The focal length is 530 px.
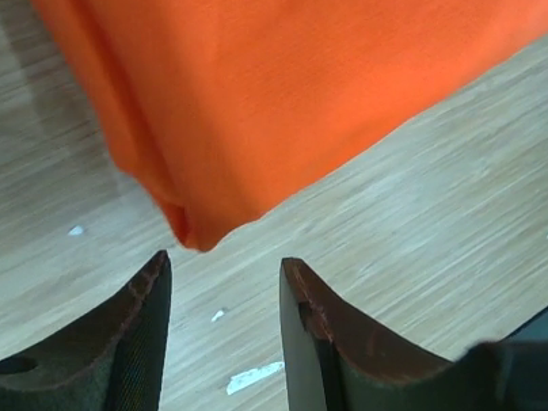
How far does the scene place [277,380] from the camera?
0.266 meters

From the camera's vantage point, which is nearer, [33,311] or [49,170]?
[49,170]

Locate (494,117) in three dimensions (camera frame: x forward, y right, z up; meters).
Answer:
(0.252, 0.102, 0.041)

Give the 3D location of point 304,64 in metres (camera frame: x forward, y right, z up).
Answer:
(0.126, 0.007, 0.033)

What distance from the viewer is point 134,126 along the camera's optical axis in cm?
12.5

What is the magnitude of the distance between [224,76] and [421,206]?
16.3 cm

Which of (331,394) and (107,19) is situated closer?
(331,394)

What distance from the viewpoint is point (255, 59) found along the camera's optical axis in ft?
0.391

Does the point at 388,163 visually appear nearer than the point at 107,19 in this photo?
No

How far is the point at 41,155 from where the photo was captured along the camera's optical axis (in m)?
0.141

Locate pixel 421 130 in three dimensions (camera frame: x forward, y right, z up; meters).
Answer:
(0.227, 0.061, 0.031)

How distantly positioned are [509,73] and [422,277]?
0.371 ft

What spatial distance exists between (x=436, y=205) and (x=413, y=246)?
0.078ft

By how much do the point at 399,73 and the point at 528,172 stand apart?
0.187m

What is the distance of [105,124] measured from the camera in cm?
12.8

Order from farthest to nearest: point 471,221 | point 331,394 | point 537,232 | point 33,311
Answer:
point 537,232 → point 471,221 → point 33,311 → point 331,394

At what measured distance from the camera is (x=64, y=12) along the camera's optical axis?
11.0 cm

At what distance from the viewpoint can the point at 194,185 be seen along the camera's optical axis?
0.431 ft

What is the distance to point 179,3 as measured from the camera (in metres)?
0.106

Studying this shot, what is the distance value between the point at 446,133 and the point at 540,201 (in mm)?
122

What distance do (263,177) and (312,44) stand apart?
0.111ft

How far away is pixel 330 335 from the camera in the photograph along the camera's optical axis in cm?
8.7

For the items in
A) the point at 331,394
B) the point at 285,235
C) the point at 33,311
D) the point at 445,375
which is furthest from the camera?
the point at 285,235
